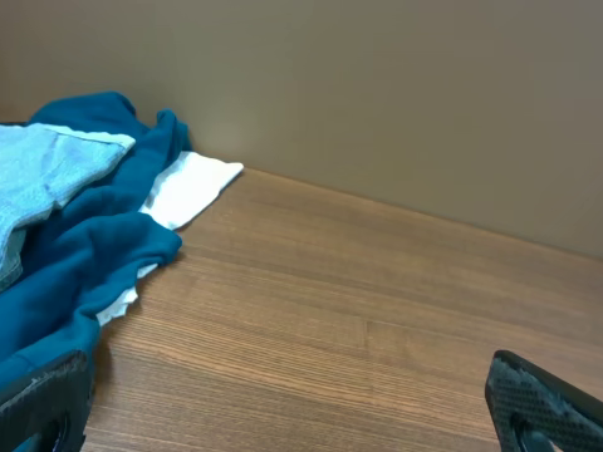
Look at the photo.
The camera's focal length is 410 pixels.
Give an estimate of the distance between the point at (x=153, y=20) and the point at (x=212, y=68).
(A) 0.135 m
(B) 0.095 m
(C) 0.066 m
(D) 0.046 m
B
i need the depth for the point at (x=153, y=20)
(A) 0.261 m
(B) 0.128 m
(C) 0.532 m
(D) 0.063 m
C
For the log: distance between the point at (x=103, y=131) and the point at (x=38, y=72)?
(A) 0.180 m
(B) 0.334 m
A
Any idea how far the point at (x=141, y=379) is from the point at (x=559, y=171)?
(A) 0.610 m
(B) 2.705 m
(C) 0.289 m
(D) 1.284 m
A
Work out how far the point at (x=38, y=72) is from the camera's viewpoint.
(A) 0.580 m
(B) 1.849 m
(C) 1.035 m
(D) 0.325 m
A
